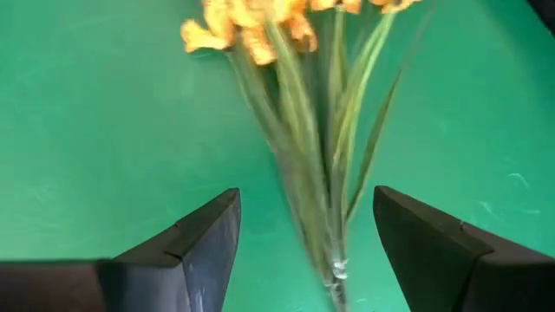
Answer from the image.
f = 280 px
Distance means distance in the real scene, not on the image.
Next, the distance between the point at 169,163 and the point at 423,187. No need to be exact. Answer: 13 cm
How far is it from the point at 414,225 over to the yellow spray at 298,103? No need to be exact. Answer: 7 cm
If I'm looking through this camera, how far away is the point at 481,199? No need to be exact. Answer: 15 cm
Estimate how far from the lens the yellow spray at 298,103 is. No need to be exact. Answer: 13 cm
